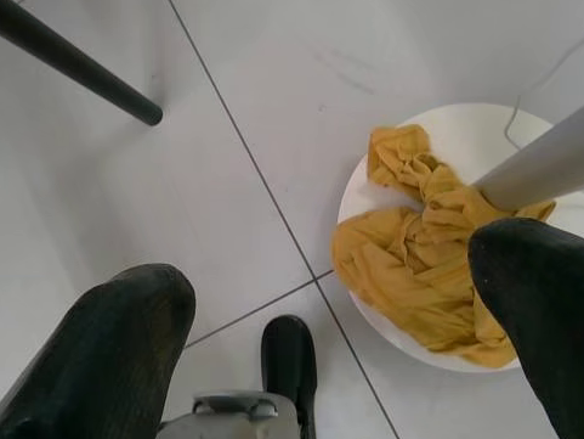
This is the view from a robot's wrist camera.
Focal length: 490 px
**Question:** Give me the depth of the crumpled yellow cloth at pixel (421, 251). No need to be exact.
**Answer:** 55 centimetres

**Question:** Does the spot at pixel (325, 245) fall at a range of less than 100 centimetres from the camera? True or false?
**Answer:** true

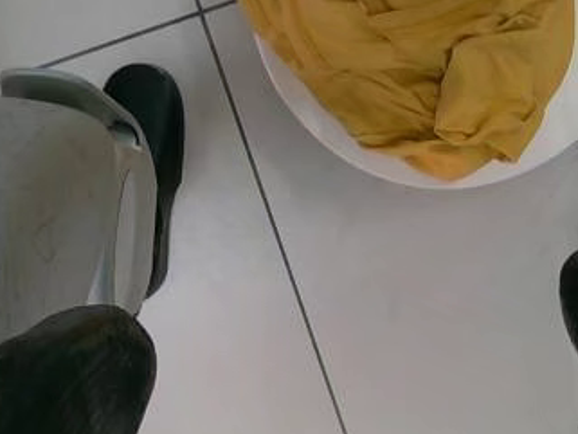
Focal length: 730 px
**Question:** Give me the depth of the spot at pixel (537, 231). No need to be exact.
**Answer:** 68 centimetres

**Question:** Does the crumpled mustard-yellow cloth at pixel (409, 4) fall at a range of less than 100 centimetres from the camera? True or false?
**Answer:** true

